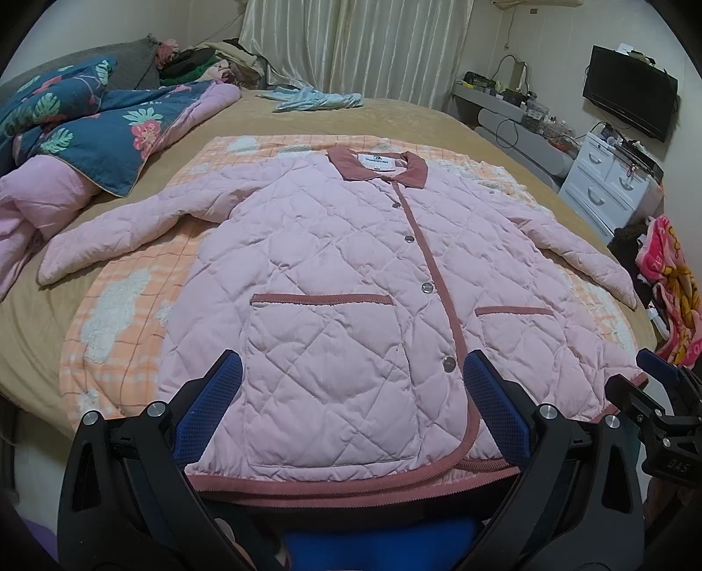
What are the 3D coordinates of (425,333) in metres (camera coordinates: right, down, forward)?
(0.075, 0.053, 0.260)

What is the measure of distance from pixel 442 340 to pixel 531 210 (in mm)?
501

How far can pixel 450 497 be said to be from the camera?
18.8cm

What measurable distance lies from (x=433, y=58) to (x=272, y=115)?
2306mm

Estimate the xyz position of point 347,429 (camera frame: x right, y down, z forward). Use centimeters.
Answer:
(-0.2, 12.1, 19.7)

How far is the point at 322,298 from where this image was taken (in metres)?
0.269

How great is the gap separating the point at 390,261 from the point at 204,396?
284 millimetres

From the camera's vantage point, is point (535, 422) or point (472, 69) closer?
point (535, 422)

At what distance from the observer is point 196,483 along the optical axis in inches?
5.86

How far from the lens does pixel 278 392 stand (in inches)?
8.17

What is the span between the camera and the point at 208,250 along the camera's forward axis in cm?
29.7

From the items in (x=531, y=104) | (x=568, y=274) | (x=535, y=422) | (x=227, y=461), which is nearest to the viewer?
(x=535, y=422)

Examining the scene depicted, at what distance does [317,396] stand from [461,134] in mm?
1348

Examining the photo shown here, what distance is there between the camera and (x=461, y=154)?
2.526 feet

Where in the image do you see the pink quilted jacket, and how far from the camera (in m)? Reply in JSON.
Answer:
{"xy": [351, 272], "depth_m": 0.306}

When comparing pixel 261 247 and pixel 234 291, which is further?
pixel 261 247

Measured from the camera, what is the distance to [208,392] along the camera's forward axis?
0.080 meters

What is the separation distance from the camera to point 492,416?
0.258 feet
